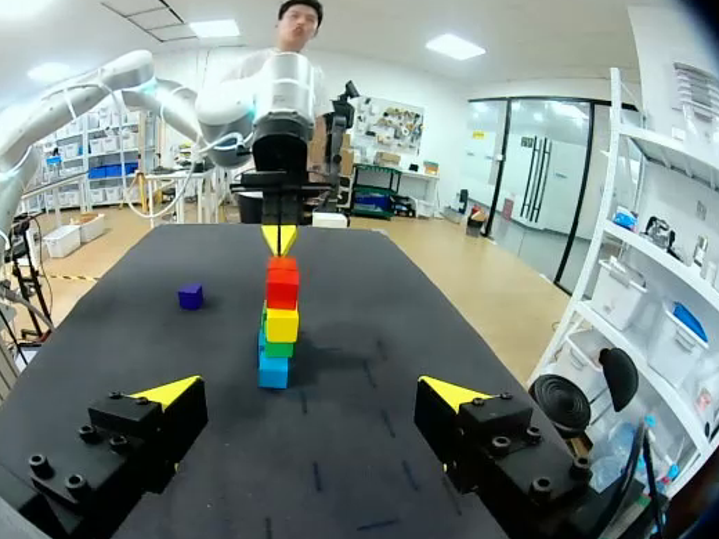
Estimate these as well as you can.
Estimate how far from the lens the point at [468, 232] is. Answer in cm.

Depth: 428.1 cm.

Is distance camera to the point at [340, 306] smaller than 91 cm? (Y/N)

Y

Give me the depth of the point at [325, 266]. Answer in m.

Its depth is about 0.608 m.

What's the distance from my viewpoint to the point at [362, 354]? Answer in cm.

Its depth is about 37.3 cm.

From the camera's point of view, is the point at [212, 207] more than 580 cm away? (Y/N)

N

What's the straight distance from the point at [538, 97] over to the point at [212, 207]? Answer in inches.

That's roughly 177.3 in.

